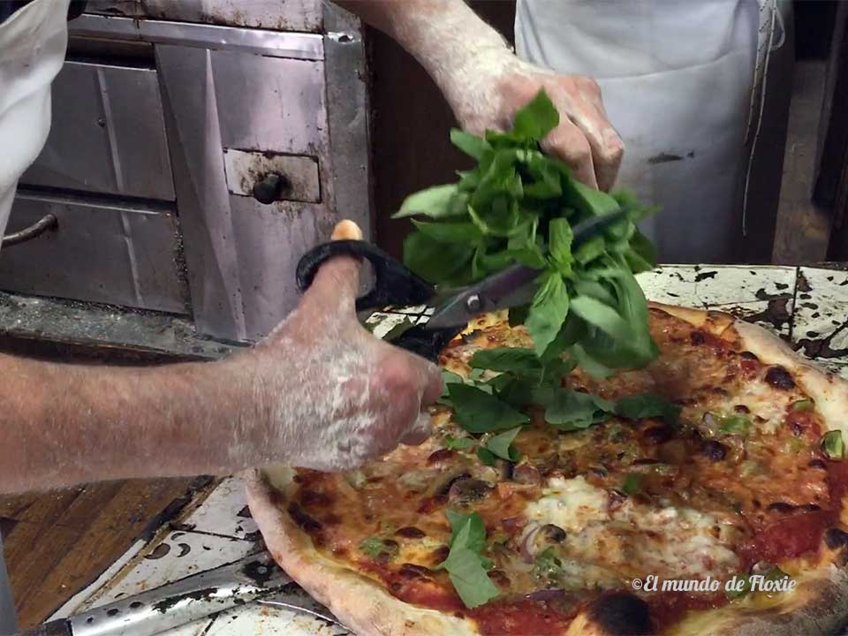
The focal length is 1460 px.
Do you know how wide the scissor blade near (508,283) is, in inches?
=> 0.9 in
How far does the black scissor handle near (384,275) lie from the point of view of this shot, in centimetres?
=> 87.1 cm
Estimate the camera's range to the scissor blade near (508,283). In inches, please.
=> 34.2 in
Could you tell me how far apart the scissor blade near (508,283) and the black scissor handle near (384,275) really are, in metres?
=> 0.074 m
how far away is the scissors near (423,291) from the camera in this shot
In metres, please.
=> 0.881 m
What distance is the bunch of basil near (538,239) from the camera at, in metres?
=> 0.871 m
